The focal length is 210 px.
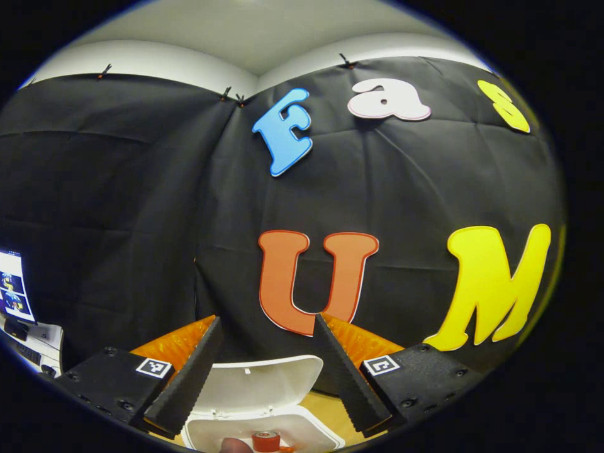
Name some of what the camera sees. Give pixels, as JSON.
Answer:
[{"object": "orange pop can", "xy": [267, 441]}, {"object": "lit computer screen", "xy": [6, 283]}]

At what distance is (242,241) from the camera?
0.544 meters

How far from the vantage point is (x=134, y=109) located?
40.1 cm

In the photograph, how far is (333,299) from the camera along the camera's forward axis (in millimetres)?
397

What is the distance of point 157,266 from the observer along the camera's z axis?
0.512m

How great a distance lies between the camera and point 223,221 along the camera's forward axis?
0.576 meters

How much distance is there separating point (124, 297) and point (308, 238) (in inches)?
25.09

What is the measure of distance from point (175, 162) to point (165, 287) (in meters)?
0.490

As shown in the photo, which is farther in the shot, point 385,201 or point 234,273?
point 234,273

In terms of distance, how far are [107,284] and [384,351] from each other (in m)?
0.756

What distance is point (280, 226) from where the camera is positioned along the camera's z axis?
1.658ft

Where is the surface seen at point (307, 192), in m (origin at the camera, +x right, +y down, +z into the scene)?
(0.016, -0.095, 0.486)

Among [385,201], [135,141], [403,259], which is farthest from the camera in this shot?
[135,141]

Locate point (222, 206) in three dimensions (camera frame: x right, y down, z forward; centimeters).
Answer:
(-24.7, -7.4, 59.0)

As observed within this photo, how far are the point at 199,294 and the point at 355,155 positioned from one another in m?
0.660

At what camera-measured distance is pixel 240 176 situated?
1.992 ft

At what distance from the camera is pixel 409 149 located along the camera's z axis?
14.62 inches

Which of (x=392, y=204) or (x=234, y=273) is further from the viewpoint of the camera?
(x=234, y=273)
